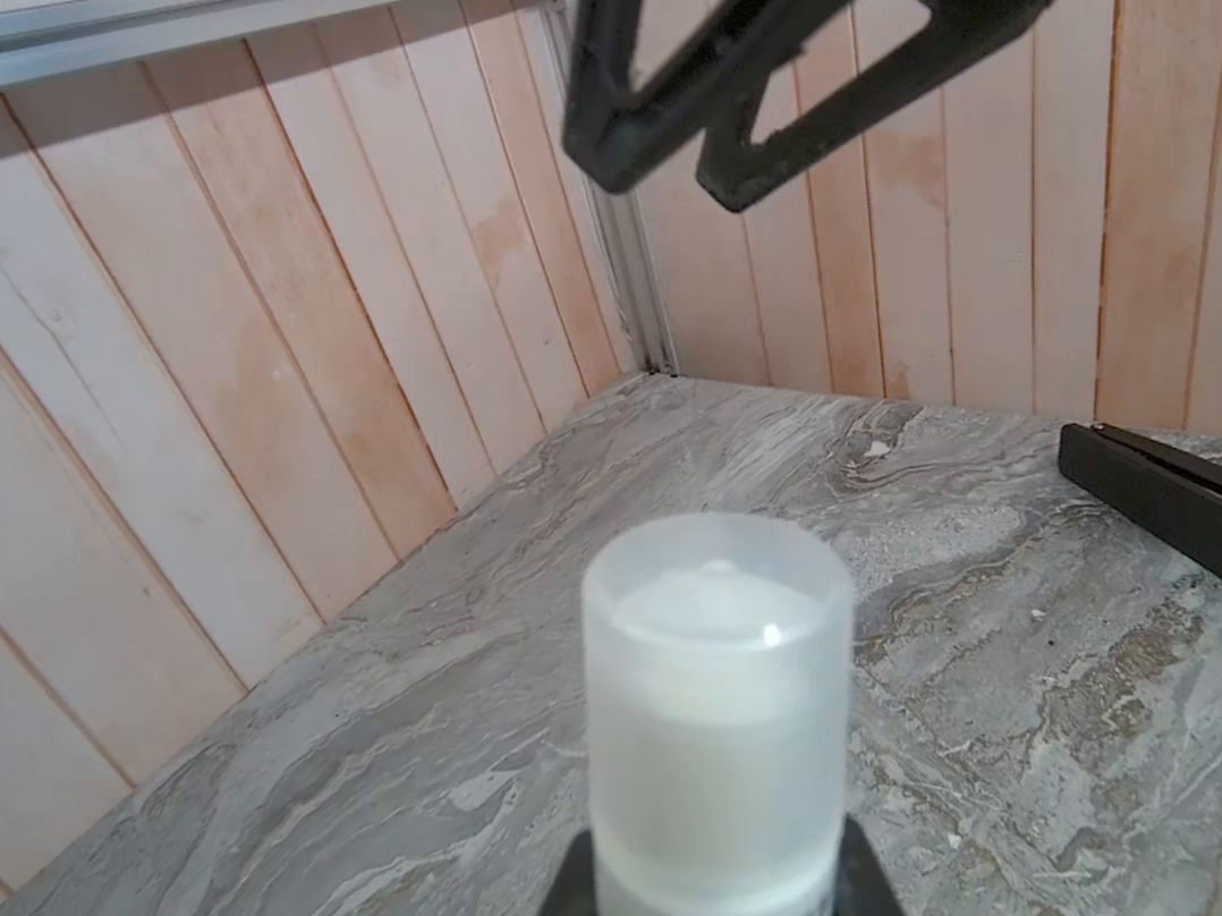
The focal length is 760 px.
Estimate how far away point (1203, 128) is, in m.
0.52
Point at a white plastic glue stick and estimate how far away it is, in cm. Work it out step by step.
Pixel: (715, 599)
Edges: (590, 800), (843, 800)
Apparent size = 843 - 590 = 253 px
Physical size ≈ 2.4 cm
Distance from the camera = focal length · physical size / apparent size = 760 · 2.4 / 253 = 7.2 cm
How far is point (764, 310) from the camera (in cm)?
77.6
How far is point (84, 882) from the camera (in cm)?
42.2
